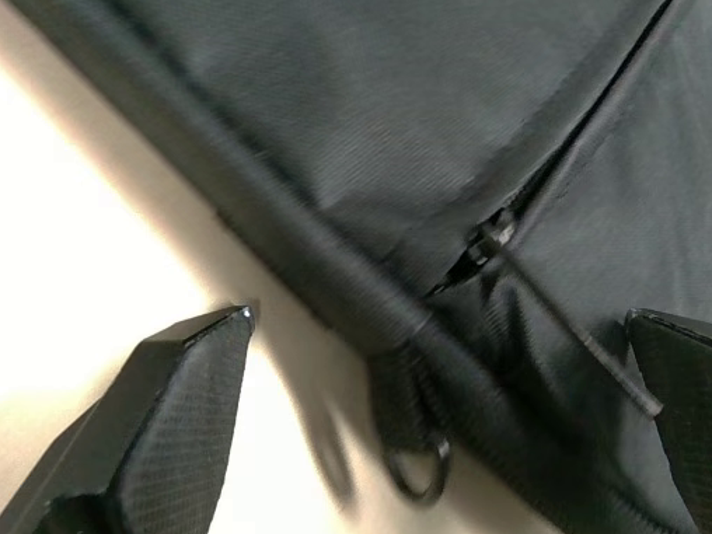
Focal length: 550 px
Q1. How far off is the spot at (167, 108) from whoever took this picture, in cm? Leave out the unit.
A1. 9.0

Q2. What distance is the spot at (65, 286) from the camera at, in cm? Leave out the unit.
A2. 9.9

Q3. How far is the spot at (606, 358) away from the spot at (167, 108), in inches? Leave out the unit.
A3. 3.2

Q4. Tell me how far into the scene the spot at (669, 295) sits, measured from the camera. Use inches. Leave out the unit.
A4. 4.5

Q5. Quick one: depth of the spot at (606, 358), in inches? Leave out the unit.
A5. 3.5

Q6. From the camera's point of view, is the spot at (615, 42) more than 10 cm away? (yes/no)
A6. Yes.

